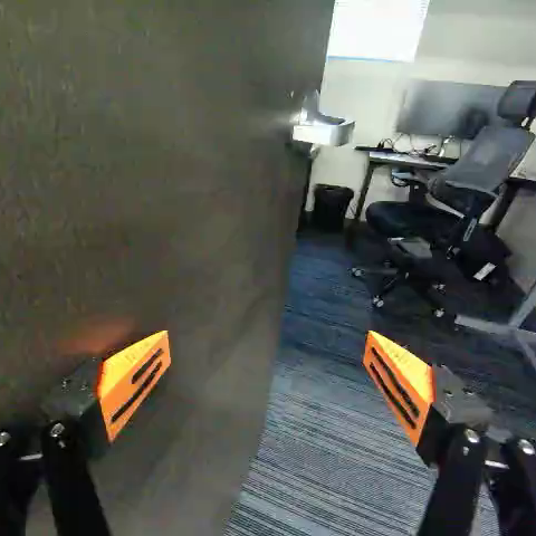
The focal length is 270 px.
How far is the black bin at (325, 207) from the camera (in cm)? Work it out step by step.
Actual size ≈ 32.7 cm
Endpoints: (313, 206), (346, 210)
Size in the image = √((346 - 313)² + (210 - 206)²) = 33 px
Distance = focal length · actual size / size in the image = 270 · 32.7 / 33 = 267.5 cm
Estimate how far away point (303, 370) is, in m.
1.24
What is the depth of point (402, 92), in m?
2.15
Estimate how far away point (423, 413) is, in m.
0.12
